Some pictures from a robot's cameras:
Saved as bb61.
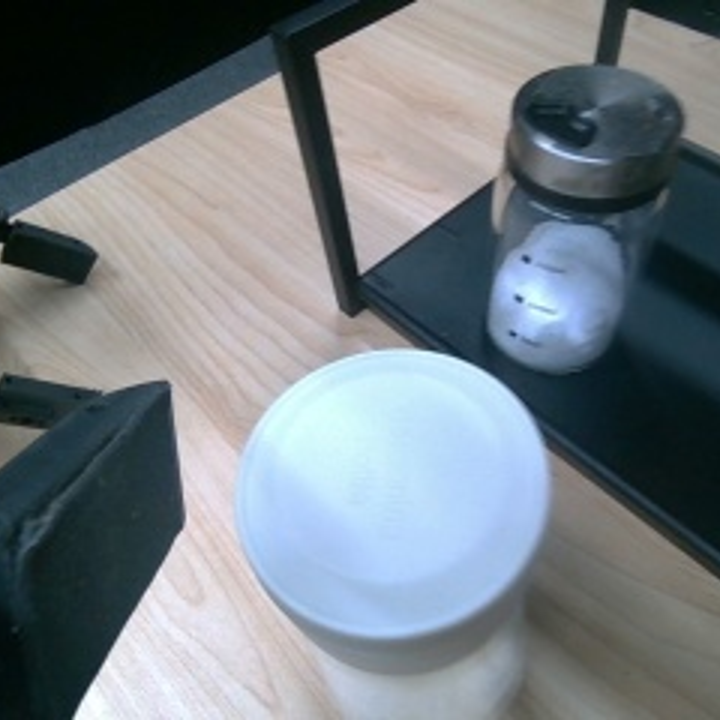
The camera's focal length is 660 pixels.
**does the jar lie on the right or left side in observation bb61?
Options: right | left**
right

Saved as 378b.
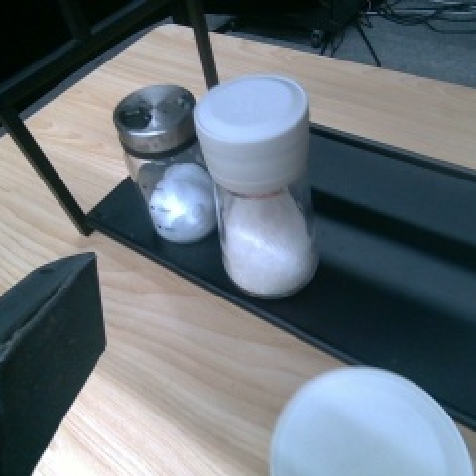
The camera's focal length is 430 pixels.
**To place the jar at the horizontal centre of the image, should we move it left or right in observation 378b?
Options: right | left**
right

